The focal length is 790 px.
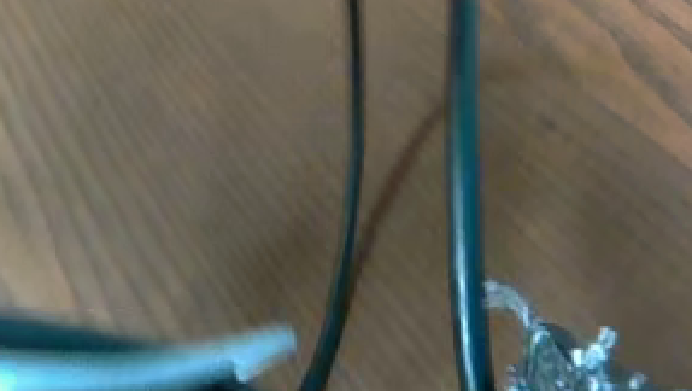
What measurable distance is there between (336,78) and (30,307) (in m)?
0.14

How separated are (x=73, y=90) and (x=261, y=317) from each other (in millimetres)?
127

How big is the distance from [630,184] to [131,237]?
6.29 inches

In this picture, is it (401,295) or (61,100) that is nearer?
(401,295)

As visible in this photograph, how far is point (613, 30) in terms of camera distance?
0.880 ft

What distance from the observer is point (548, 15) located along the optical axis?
0.902 feet

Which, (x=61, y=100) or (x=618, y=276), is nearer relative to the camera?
(x=618, y=276)

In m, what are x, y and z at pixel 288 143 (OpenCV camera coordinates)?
(-0.021, -0.018, 0.274)

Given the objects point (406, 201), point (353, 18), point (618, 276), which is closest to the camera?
point (618, 276)

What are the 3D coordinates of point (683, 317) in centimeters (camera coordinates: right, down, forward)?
(8.7, 3.1, 23.0)

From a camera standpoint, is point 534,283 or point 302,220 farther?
point 302,220

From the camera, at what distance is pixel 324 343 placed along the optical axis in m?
0.24

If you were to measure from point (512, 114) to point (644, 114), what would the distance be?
3.8 cm

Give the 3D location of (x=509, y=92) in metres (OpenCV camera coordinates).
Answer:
(0.052, -0.034, 0.266)

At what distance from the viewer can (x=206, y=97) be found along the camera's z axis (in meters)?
0.29

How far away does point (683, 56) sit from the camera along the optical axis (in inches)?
10.24

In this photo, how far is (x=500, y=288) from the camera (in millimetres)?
241

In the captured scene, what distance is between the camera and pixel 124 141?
0.29m

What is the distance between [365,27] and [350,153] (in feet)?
0.17

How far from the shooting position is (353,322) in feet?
0.80

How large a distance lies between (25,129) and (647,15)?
9.06 inches

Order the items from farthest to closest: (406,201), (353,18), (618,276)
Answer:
(353,18), (406,201), (618,276)

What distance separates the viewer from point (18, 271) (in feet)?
0.90
